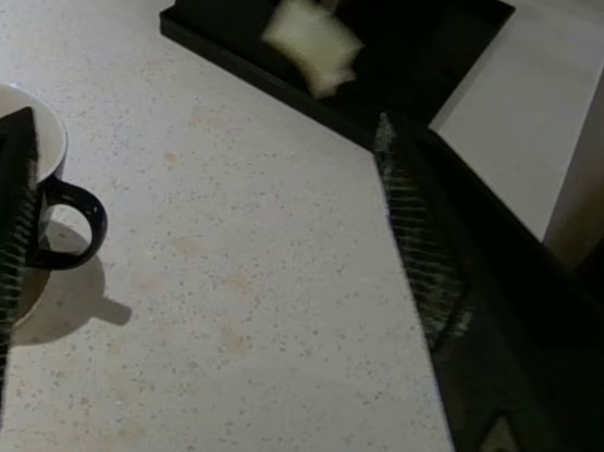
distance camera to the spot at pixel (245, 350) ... 41.6 cm
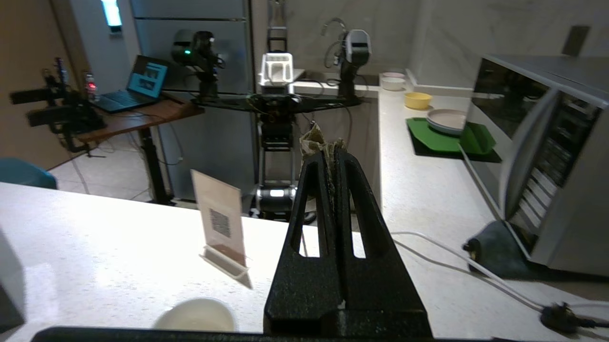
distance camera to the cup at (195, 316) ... 33.9 cm
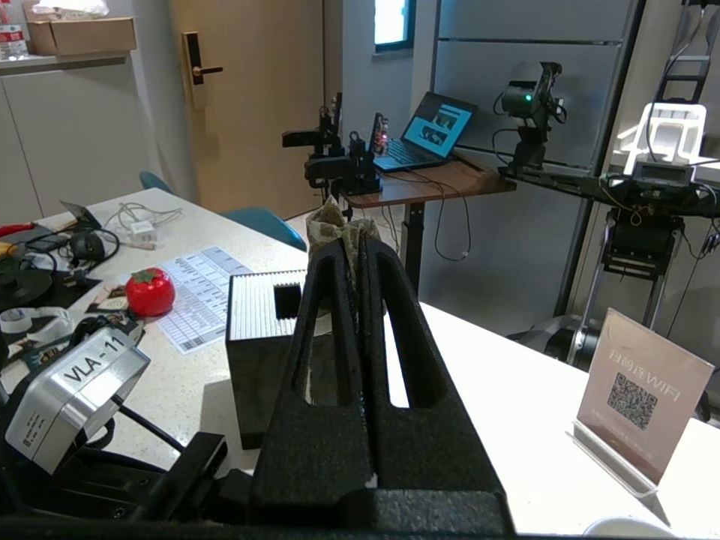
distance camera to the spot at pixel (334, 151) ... 172.5 cm
